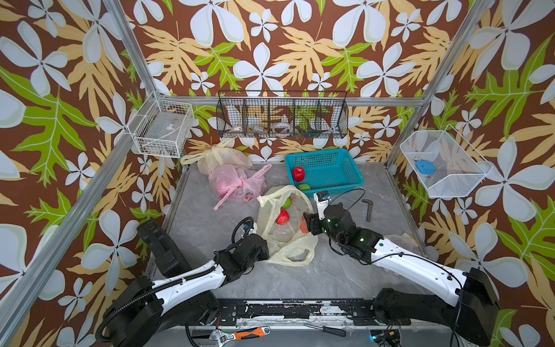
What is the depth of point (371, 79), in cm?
89.0
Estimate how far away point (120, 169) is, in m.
0.734
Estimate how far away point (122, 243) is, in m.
0.743
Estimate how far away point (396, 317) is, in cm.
62.5
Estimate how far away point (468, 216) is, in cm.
73.4
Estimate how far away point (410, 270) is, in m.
0.480
